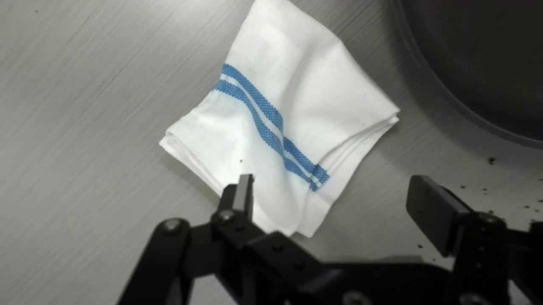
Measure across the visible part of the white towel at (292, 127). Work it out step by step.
Real size: about 14.4 cm
Edges: (221, 74), (353, 172)
Size in the image = sqrt((353 - 221)^2 + (172 - 74)^2) = 164 px
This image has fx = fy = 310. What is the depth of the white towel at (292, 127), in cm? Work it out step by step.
Depth = focal length * real size / size in the image = 310 * 14.4 / 164 = 27.2 cm
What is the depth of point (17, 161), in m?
0.295
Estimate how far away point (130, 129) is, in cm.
28.6
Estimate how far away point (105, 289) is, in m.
0.337
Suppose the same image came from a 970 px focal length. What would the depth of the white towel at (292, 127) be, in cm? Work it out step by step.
Depth = focal length * real size / size in the image = 970 * 14.4 / 164 = 85.2 cm
